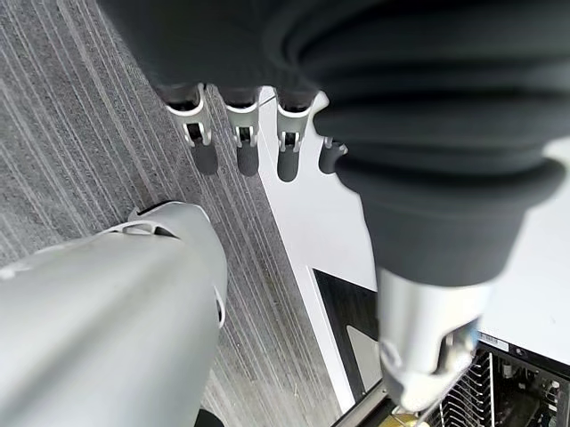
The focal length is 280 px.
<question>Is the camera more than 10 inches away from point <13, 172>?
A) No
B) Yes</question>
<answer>B)</answer>
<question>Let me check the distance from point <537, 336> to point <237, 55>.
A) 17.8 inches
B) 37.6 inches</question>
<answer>A)</answer>
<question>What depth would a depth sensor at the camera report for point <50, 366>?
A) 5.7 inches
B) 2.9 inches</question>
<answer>A)</answer>
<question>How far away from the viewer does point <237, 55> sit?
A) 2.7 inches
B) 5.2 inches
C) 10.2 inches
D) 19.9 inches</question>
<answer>A)</answer>
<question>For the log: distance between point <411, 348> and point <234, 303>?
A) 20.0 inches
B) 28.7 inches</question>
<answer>B)</answer>
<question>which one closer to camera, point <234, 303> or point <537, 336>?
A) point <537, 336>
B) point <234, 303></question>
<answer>A)</answer>
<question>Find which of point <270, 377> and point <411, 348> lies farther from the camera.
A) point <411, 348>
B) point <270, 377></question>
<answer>B)</answer>
